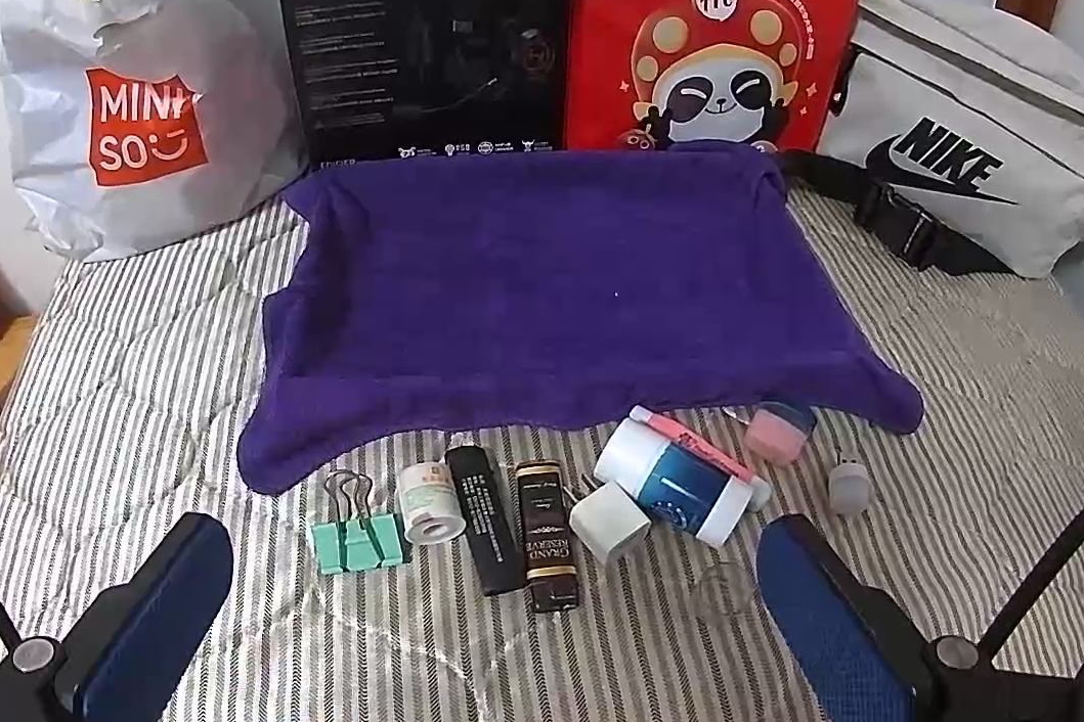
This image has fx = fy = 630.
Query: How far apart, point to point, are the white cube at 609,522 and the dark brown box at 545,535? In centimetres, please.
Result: 3.3cm
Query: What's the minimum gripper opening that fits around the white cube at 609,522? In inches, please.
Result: 1.2in
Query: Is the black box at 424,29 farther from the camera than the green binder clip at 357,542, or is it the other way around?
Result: The black box
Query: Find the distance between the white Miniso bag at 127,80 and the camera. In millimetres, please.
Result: 335mm
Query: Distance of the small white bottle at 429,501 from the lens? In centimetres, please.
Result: 28.3cm
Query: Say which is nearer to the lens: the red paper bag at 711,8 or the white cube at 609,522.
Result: The white cube
